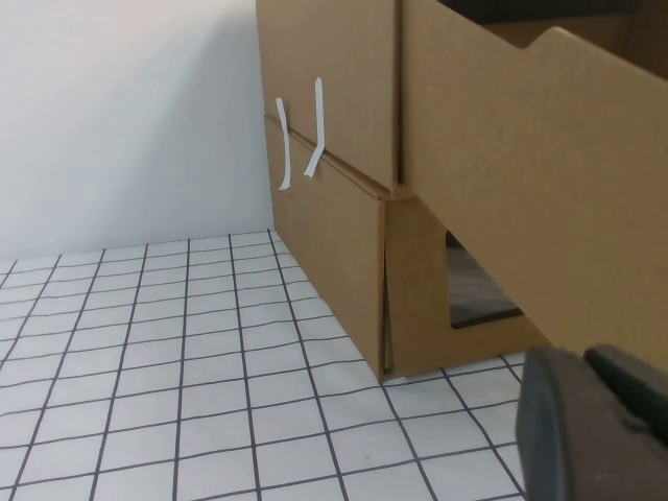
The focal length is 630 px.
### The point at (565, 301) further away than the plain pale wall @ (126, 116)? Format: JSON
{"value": false}

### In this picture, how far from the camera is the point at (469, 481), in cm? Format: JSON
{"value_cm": 34.6}

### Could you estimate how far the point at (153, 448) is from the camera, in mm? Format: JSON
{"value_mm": 394}

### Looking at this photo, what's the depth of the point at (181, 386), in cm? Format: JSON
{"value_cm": 45.6}

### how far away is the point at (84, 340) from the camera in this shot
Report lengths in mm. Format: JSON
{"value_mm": 531}

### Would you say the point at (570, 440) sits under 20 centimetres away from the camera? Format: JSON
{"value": true}

